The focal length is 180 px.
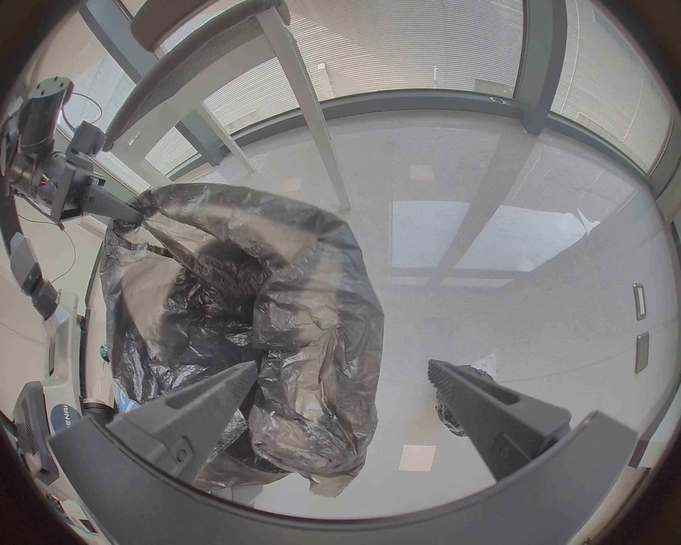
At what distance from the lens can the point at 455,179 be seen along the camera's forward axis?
1.296ft

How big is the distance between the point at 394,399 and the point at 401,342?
0.350 ft

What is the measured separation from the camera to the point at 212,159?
2.449 ft

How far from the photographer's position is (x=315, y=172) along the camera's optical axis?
21.06 inches

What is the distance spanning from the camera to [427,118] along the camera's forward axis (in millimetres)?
506

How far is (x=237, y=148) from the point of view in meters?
0.55

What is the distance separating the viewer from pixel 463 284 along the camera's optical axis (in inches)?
12.41

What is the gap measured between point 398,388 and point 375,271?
231 millimetres

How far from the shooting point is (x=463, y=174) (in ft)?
1.29

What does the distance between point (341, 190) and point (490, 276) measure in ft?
1.20

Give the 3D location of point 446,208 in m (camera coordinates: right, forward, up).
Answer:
(0.251, 0.377, 0.152)

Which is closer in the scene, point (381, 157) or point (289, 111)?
point (381, 157)

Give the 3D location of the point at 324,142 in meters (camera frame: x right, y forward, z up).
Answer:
(-0.026, 0.279, 0.228)

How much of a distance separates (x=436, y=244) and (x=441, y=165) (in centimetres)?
25.6

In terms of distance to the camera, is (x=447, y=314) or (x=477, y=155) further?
(x=477, y=155)

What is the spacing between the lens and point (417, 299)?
1.095 feet

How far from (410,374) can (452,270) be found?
214mm

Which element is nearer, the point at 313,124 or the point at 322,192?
the point at 313,124

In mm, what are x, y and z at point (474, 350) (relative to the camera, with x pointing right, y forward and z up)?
(246, 271, -140)

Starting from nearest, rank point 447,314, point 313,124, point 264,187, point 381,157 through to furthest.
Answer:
point 313,124 < point 447,314 < point 381,157 < point 264,187

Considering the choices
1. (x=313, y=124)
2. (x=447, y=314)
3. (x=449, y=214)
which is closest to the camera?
(x=313, y=124)

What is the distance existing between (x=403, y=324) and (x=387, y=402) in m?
0.15

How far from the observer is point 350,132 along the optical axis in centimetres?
57.1
